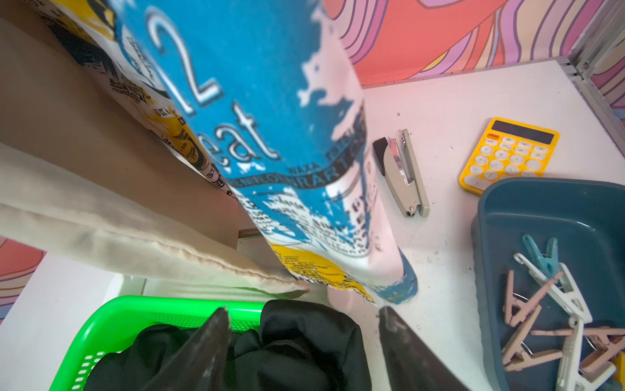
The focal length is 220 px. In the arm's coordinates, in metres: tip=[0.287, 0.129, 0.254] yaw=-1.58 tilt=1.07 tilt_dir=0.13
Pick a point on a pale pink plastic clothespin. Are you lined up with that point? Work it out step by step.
Pale pink plastic clothespin: pixel (513, 302)
Where the gripper would land if lowered straight down: (337, 337)
Gap right in the picture ~ 0.198 m
Gap up in the picture ~ 0.036 m
Picture right, in the arm's axes = (cos(yaw), sin(yaw)) = (cos(-1.58), sin(-1.58)) = (-0.009, -1.000)
Picture up, in the arm's axes = (-sin(yaw), cos(yaw)) = (1.000, -0.009)
Move = gap right * picture right + gap up * picture up = 0.198 * (-0.009, -1.000) + 0.036 * (1.000, -0.009) = (0.034, -0.198) m
Goal = tip + move = (0.287, 0.129) + (0.034, -0.198) = (0.321, -0.069) m
Length of the move = sqrt(0.034**2 + (-0.198)**2) = 0.201 m
Lined up (within 0.02 m)? 0.201 >= 0.02, so no
